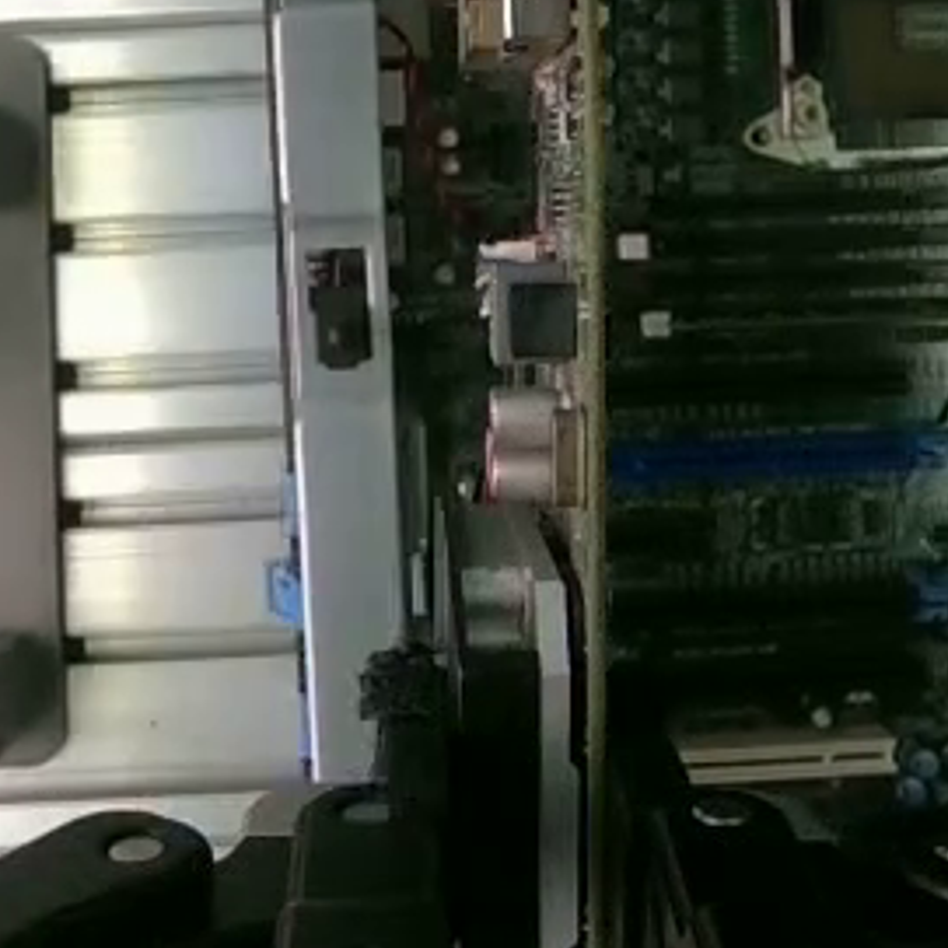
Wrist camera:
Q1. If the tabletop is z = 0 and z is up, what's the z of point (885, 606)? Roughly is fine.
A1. Point (885, 606) is 0.02 m above the tabletop.

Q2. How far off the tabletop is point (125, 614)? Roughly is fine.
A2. Relative to the tabletop, the height of point (125, 614) is 0.00 m.

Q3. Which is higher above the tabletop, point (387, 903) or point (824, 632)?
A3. Of point (387, 903) and point (824, 632), point (387, 903) is higher.

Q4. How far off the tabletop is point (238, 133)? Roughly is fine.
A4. Relative to the tabletop, the height of point (238, 133) is 0.00 m.

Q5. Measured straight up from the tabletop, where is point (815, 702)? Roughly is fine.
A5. Point (815, 702) is 0.02 m above the tabletop.

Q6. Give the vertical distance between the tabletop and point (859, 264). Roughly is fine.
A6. Relative to the tabletop, the height of point (859, 264) is 0.02 m.

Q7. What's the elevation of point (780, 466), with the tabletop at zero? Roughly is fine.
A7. Relative to the tabletop, the height of point (780, 466) is 0.02 m.

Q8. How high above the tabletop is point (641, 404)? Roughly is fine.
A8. Measured up from the tabletop, point (641, 404) is at 0.02 m.

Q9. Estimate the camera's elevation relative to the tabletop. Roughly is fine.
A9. The camera is 0.40 m above the tabletop.

